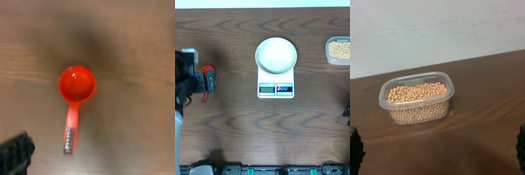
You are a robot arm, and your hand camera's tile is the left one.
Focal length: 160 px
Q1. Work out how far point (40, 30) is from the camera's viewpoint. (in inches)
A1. 13.5 inches

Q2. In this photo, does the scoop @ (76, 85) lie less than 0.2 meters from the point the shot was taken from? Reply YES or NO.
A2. NO

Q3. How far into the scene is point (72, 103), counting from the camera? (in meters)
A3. 0.286 meters

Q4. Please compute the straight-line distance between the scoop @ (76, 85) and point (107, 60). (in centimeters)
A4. 8.3 centimeters

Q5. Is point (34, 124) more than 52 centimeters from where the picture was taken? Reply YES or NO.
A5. NO

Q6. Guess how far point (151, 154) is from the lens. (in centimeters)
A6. 28.3 centimeters

